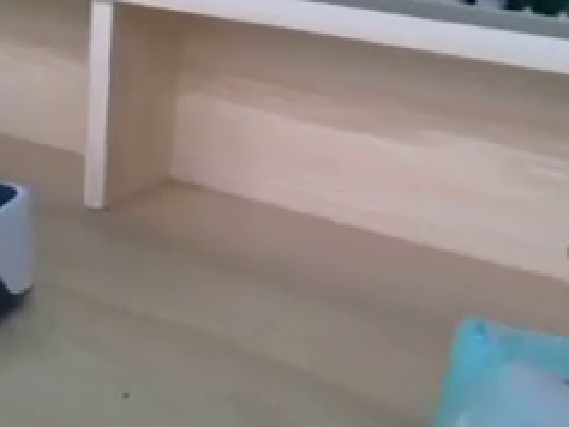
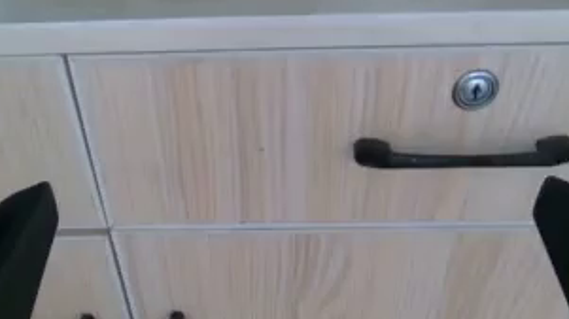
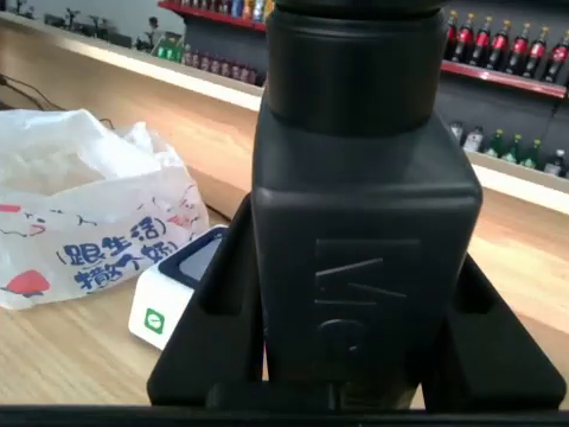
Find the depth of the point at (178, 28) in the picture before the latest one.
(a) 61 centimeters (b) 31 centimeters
(b) 31 centimeters
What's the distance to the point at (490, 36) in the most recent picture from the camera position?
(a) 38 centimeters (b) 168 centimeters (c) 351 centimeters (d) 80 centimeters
(b) 168 centimeters
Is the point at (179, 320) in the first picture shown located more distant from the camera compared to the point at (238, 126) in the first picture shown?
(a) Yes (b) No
(b) No
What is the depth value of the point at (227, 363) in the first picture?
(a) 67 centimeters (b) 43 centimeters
(b) 43 centimeters
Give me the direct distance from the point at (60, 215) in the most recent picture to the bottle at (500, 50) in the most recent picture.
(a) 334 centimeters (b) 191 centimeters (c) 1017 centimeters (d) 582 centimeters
(b) 191 centimeters
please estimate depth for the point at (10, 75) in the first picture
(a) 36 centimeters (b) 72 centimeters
(b) 72 centimeters
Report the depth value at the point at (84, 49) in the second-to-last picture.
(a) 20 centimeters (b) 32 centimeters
(b) 32 centimeters
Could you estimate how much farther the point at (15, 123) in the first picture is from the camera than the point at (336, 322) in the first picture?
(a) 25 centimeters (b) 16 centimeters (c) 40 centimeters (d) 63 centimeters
(a) 25 centimeters
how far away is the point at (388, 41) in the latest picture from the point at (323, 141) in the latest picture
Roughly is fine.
2 centimeters
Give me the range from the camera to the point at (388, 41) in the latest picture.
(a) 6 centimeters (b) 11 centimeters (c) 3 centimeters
(a) 6 centimeters
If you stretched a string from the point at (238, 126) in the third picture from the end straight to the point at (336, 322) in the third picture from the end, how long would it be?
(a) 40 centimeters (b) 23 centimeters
(b) 23 centimeters
